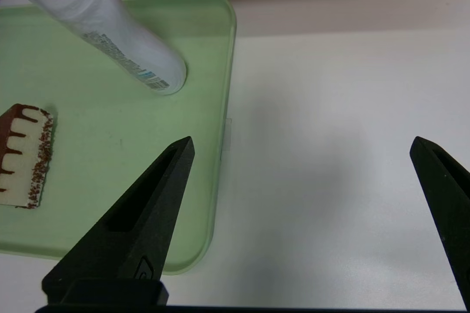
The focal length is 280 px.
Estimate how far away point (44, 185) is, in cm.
28.2
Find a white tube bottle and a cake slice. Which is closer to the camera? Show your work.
White tube bottle: at (97, 20), depth: about 17.6 cm
Cake slice: at (24, 124), depth: about 26.1 cm
Comparison: 17.6 < 26.1
Answer: white tube bottle
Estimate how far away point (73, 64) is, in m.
0.307
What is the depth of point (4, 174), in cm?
24.5
